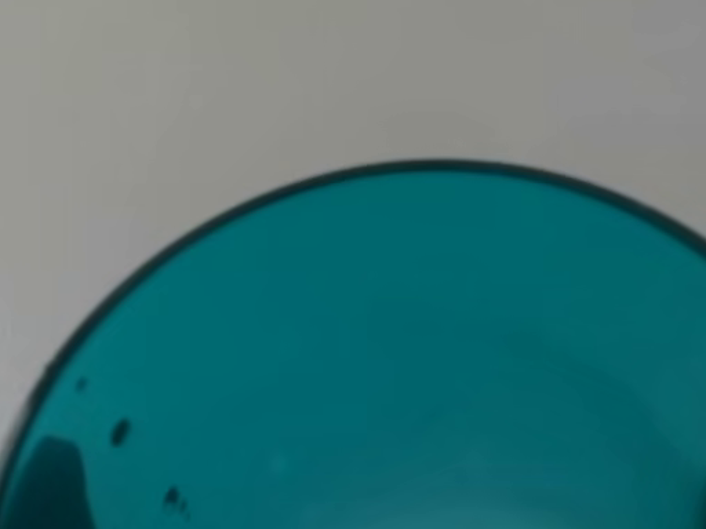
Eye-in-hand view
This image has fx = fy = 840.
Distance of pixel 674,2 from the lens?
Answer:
27.7 centimetres
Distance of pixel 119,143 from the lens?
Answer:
26.3 centimetres
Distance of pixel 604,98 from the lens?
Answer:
25.4 centimetres
